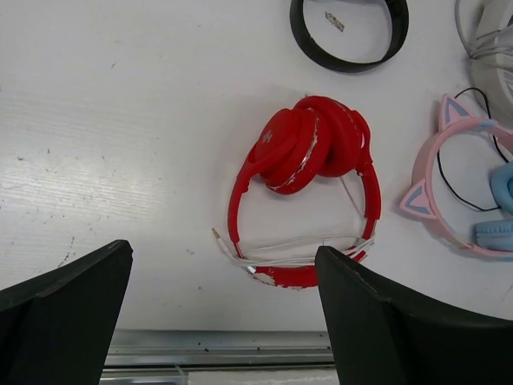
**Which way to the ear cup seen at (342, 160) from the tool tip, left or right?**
Right

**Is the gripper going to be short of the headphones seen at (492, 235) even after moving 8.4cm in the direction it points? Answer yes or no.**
Yes

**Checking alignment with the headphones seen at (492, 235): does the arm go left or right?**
Right

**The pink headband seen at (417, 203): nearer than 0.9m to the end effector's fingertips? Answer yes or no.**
Yes

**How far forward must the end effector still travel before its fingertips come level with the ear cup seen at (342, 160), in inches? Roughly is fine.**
7in

